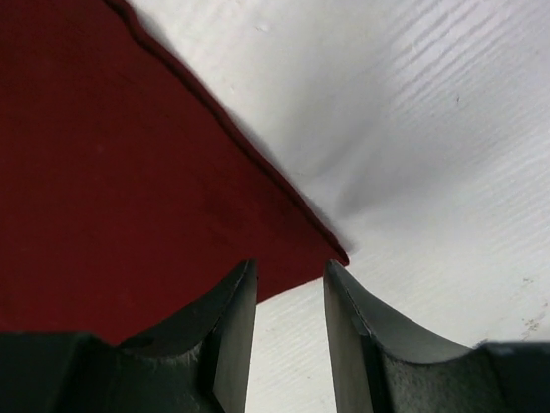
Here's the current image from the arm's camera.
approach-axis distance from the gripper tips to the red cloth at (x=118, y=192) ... 4 centimetres
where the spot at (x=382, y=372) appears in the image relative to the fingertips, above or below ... below
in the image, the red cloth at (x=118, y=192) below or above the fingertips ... above
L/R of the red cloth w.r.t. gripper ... left
